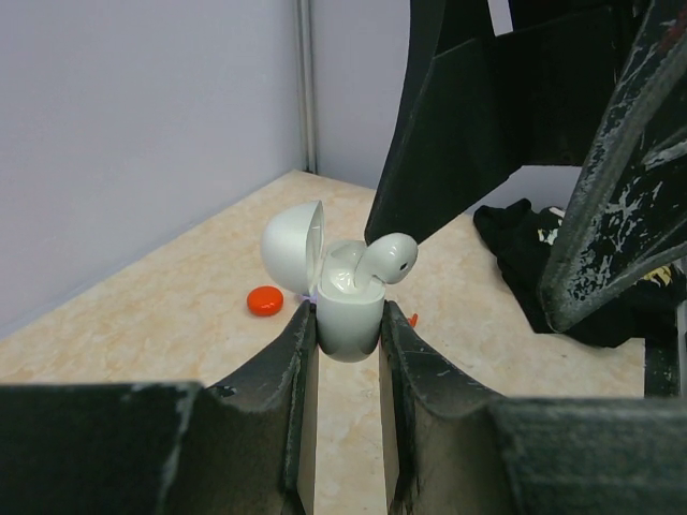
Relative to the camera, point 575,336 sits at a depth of 52 cm.
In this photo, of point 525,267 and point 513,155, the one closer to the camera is point 513,155.
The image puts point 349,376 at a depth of 48 cm.
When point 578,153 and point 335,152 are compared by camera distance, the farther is point 335,152.
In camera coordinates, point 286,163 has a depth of 94 cm.
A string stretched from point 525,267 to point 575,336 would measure 11 cm.
